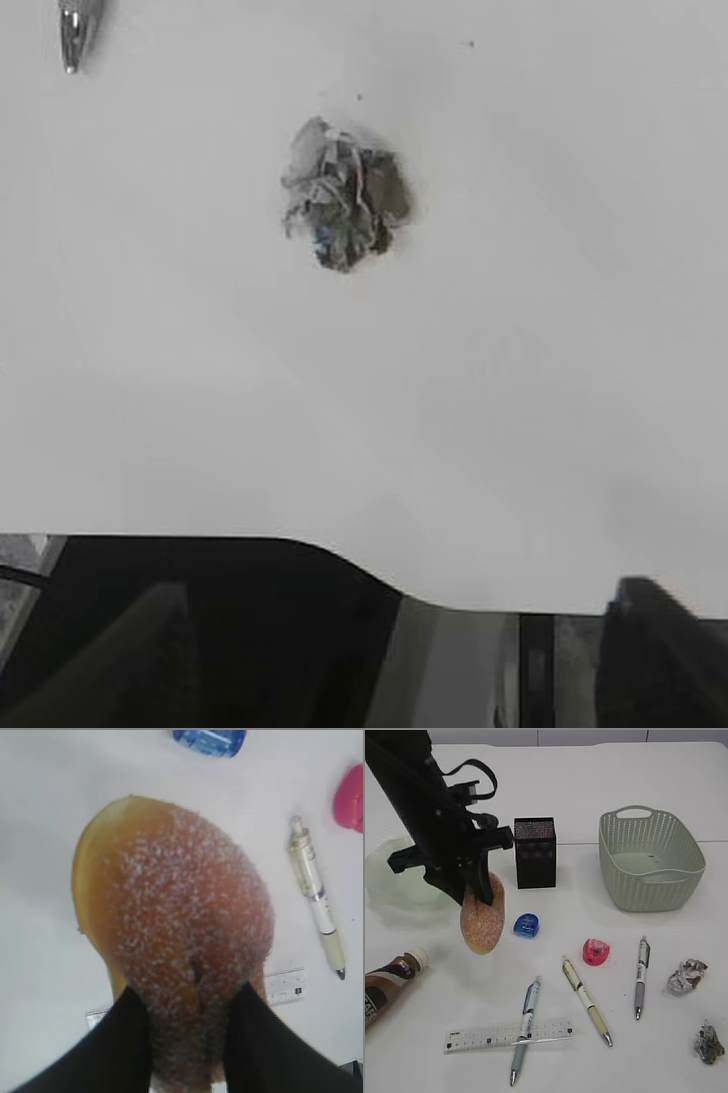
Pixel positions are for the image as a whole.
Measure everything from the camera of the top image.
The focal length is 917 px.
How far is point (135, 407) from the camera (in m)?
0.30
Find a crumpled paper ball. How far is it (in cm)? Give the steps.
Position in the image: (343, 197)
Edge pixels: (284, 174), (397, 229)
Size in pixels = sqrt((397 - 284)^2 + (229 - 174)^2) = 126 px
Physical size ≈ 3.6 cm
Depth = focal length * physical size / size in pixels = 917 * 3.6 / 126 = 26.2 cm
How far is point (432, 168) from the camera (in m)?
0.26
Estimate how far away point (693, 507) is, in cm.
27.9
